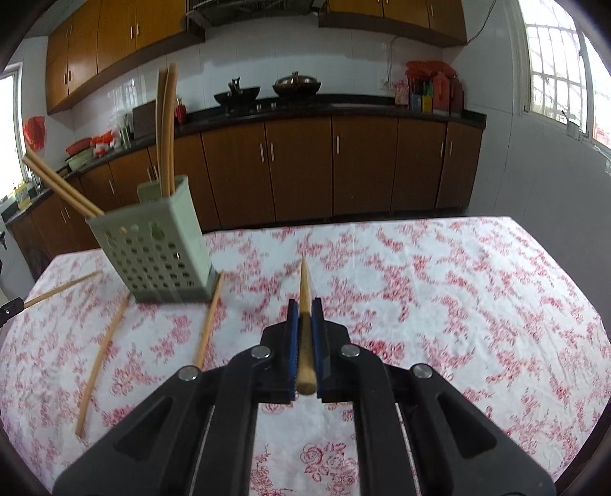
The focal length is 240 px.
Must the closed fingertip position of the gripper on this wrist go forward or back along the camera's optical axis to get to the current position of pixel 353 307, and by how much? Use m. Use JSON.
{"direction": "forward", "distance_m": 0.126}

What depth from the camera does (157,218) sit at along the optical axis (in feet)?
0.629

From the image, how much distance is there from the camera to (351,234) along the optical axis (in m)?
0.374

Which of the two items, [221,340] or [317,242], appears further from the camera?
[317,242]

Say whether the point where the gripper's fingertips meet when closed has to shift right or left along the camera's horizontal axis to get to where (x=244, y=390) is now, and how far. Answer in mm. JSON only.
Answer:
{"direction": "left", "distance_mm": 19}

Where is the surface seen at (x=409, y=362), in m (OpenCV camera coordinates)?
(0.101, 0.109, 0.191)

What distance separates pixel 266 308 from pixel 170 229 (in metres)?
0.137

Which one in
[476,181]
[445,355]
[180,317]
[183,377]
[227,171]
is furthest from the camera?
[476,181]

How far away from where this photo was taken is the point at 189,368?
0.066 metres

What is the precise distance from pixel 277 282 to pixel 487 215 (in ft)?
5.861

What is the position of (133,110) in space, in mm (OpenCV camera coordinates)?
(-1423, -1155, 1304)

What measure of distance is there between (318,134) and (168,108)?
1.235 metres

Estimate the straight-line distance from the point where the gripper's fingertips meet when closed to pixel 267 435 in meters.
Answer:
0.120

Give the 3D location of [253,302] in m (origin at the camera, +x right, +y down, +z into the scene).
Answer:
(-0.060, 0.063, 0.267)

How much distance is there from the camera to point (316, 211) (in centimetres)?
150.7

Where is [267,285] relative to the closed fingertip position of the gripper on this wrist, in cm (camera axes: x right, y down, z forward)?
(-4.7, 0.9, 15.9)

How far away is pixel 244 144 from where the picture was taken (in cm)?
120.2

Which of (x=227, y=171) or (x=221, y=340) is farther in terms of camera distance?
(x=227, y=171)

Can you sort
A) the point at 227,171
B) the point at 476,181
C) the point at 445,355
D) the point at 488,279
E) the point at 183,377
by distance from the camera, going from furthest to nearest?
1. the point at 476,181
2. the point at 227,171
3. the point at 488,279
4. the point at 445,355
5. the point at 183,377

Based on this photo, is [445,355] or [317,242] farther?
[317,242]

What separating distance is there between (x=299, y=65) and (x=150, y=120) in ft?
4.113

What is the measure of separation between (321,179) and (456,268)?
1.183 metres

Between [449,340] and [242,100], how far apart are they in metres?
1.532

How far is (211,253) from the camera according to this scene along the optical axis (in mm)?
346

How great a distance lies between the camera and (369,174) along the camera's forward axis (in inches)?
54.35

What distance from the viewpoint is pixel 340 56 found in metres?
1.331

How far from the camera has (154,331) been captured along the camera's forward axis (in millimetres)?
226
